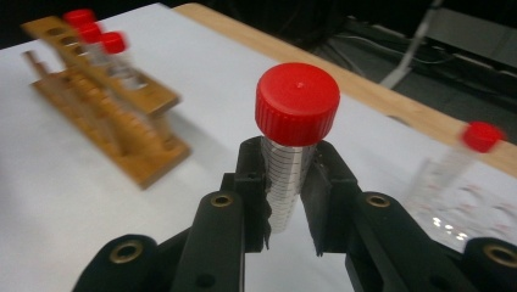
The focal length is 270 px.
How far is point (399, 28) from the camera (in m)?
1.88
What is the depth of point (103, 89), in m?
0.35
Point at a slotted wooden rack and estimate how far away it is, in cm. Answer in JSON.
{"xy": [115, 113], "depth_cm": 32.4}
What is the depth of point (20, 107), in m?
0.34
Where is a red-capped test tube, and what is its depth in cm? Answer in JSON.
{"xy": [121, 69], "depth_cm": 23.4}
